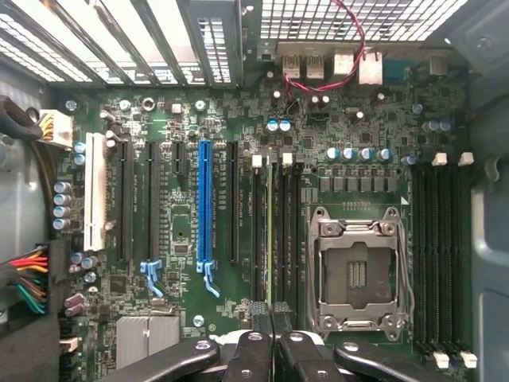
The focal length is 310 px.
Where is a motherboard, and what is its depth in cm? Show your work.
Location: (227, 200)
Endpoints: (54, 223), (468, 223)
Size in pixels = 468 - 54 = 414 px
Actual size: about 31.8 cm
Depth = focal length * actual size / size in pixels = 310 * 31.8 / 414 = 23.8 cm
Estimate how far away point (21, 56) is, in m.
0.191
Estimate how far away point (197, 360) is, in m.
0.081
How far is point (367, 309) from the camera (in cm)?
23.7
